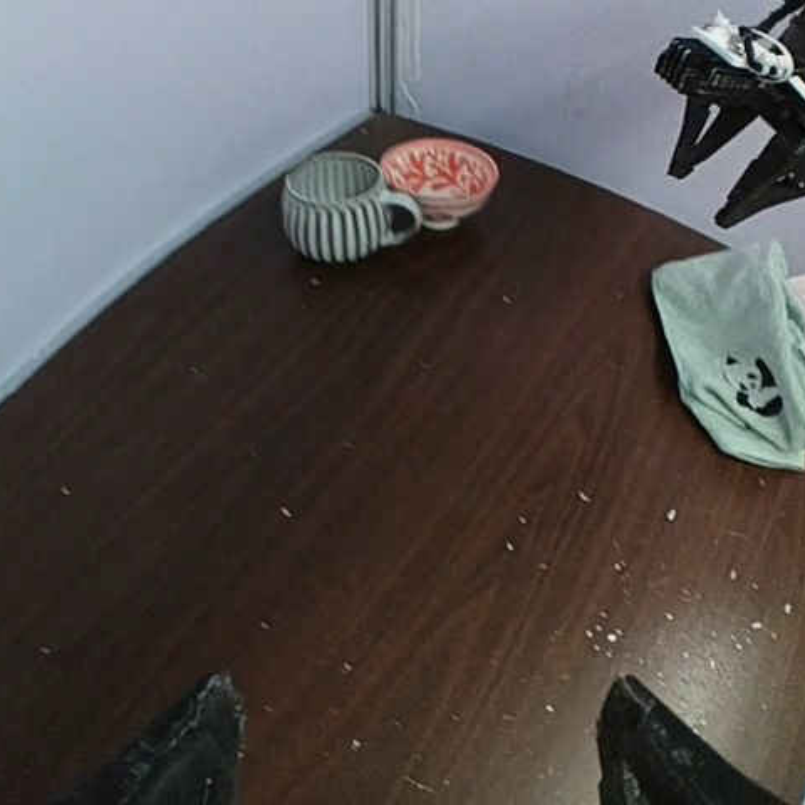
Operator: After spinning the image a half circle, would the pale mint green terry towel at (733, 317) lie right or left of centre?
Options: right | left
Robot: left
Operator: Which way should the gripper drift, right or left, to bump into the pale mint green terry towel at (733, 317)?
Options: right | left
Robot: right
